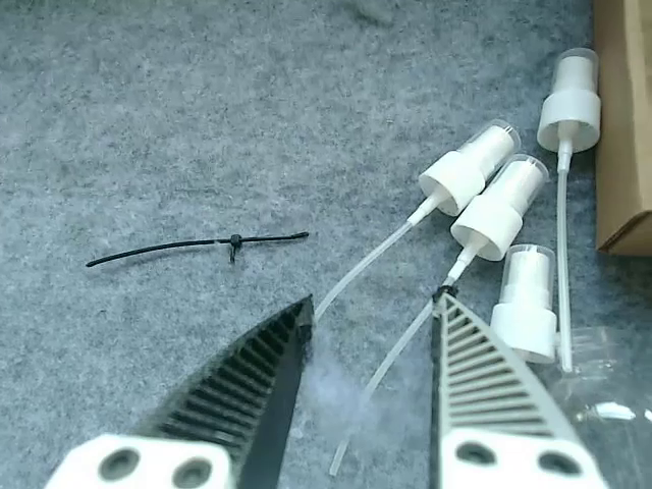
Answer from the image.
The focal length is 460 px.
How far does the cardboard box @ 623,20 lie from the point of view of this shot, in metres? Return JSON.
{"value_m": 0.168}
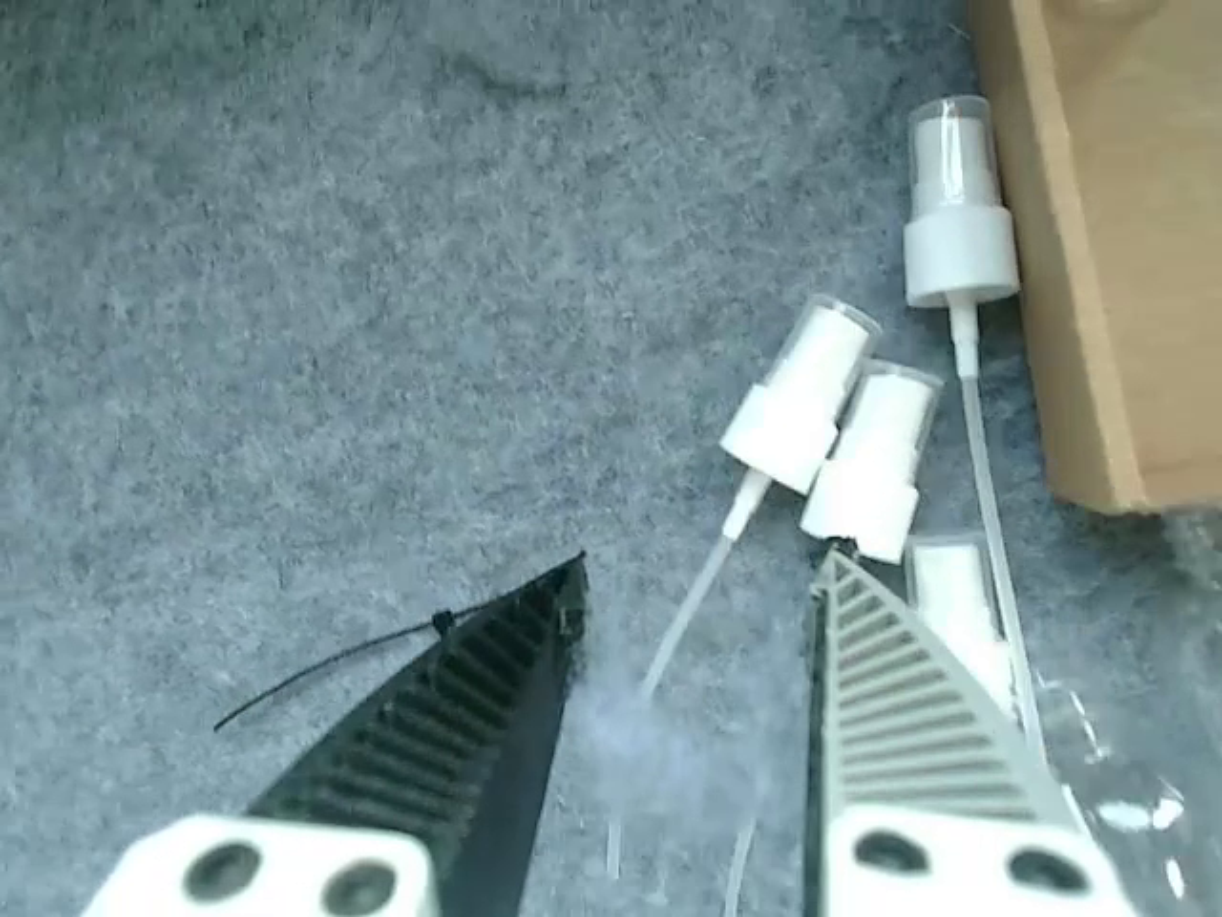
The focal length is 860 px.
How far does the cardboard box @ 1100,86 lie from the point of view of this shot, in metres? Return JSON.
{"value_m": 0.188}
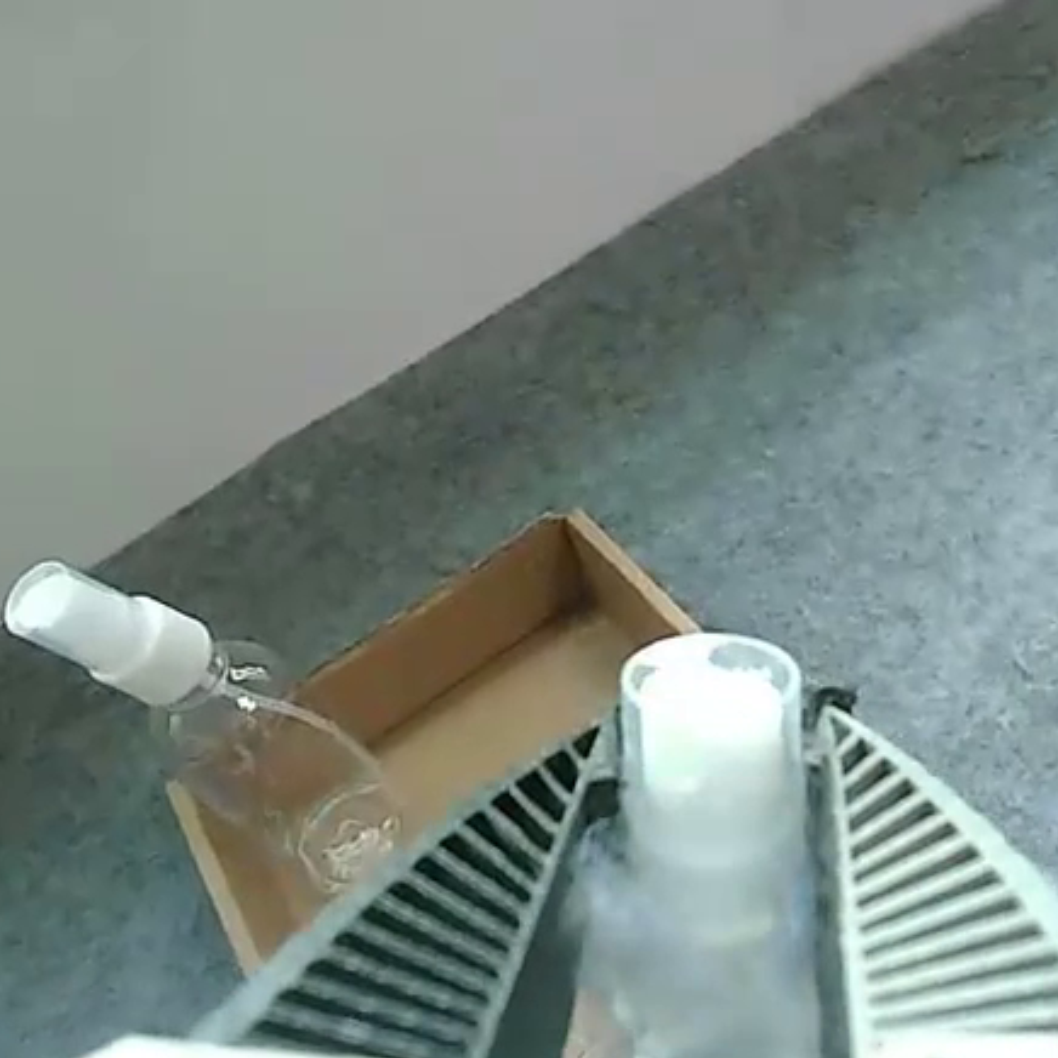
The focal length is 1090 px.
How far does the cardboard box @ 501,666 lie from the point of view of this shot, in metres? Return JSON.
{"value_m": 0.383}
